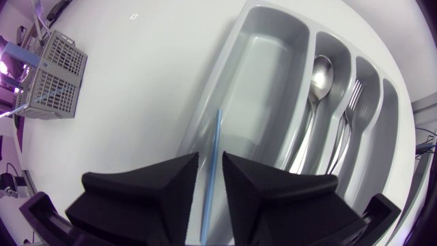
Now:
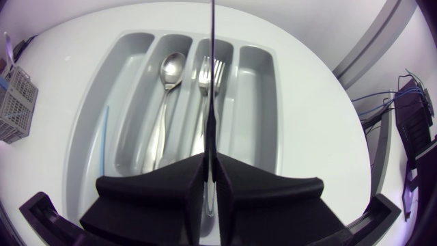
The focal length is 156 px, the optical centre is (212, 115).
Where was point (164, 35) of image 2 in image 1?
[319, 31]
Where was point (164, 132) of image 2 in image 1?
[304, 158]
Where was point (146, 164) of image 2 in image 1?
hidden
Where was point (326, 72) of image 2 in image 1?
[408, 106]
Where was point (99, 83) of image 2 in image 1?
[225, 75]
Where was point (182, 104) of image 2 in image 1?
[332, 133]
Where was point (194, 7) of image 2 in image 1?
out of view
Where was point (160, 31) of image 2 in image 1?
[313, 22]
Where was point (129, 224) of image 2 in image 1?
on the gripper
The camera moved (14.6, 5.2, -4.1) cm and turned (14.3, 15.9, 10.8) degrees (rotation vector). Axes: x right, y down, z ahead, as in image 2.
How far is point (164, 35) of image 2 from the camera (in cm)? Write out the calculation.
Match in image 1: (319, 31)
Lens distortion: too large to triangulate
Depth by eye ≈ 22.4 cm
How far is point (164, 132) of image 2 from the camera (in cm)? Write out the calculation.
Match in image 1: (304, 158)
Lens distortion: too large to triangulate
Depth by eye ≈ 21.2 cm
